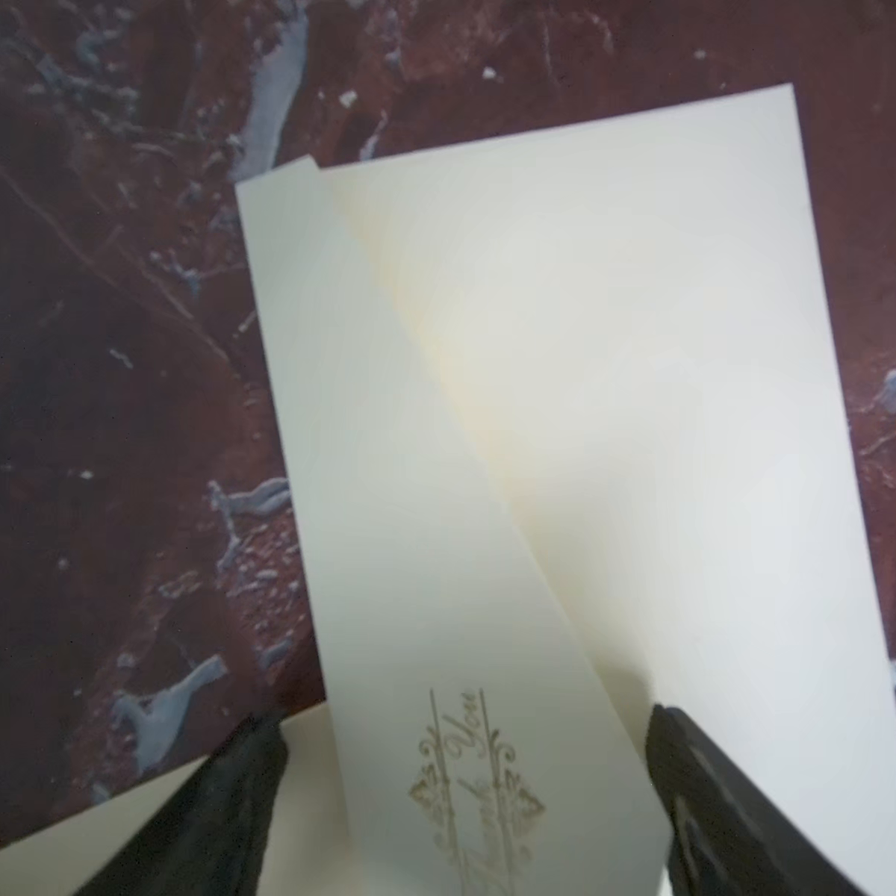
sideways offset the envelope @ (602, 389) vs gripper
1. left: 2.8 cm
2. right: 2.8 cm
2.
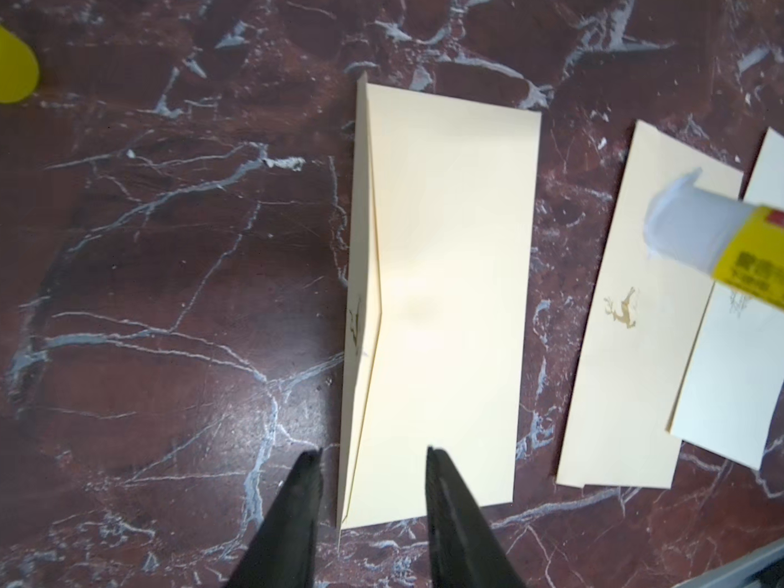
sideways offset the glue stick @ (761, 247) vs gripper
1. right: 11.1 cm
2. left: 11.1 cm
1.
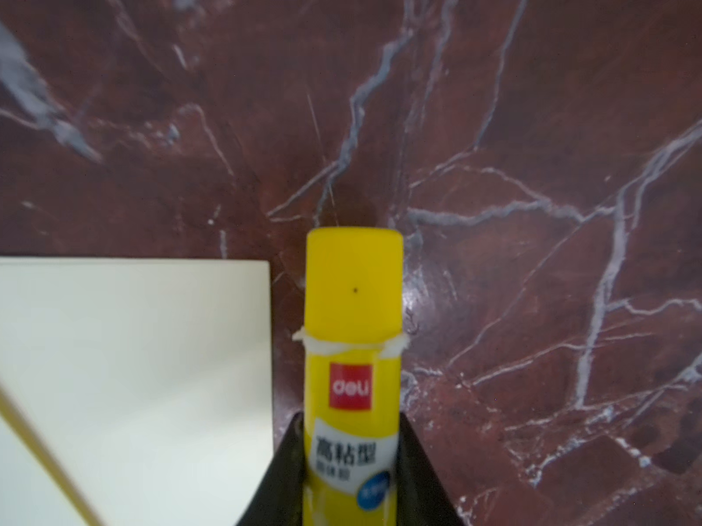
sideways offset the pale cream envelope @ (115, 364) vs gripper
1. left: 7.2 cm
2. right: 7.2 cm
1.
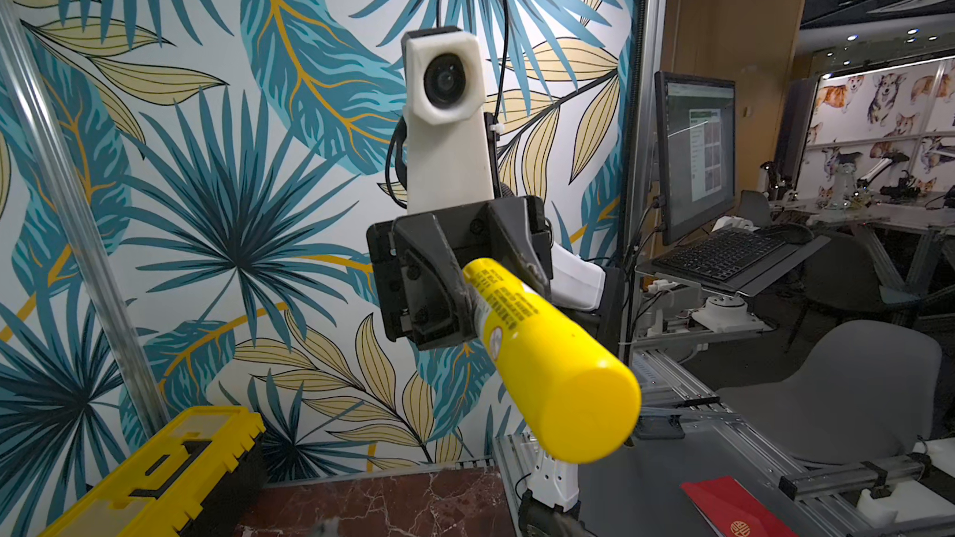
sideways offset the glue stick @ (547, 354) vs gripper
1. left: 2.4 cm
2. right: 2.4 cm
2.
